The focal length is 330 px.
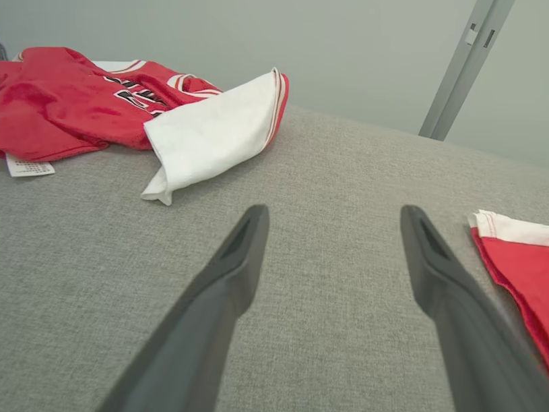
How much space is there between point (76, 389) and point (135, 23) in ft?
2.10

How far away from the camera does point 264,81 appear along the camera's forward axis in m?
0.28

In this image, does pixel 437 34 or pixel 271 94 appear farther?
pixel 437 34

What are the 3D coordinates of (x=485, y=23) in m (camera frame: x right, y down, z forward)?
(0.388, -0.340, 0.541)

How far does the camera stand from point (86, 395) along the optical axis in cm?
15.1

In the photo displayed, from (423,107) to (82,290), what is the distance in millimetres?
660

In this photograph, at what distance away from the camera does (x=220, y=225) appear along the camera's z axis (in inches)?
9.04

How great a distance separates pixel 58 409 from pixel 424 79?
27.15 inches

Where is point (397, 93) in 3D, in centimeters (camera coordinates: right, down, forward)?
(24.9, -22.9, 62.9)

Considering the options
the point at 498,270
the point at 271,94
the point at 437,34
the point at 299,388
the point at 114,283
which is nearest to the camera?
the point at 299,388

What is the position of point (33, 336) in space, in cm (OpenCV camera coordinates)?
(-11.2, 6.1, 16.7)

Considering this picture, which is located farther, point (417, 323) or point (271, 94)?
point (271, 94)

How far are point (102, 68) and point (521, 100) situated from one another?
2.432ft

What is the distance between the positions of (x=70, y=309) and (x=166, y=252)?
0.176 ft

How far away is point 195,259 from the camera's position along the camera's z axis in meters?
0.21

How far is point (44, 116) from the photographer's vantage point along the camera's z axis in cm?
26.7

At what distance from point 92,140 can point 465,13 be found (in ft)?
2.06

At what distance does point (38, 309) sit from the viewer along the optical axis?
176mm

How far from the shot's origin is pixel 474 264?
0.24m

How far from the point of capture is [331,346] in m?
0.17

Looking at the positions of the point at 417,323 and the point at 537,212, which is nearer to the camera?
the point at 417,323

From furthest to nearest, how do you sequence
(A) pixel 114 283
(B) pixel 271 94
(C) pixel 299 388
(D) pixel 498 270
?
(B) pixel 271 94 > (D) pixel 498 270 > (A) pixel 114 283 > (C) pixel 299 388

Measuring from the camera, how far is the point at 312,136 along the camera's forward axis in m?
0.34
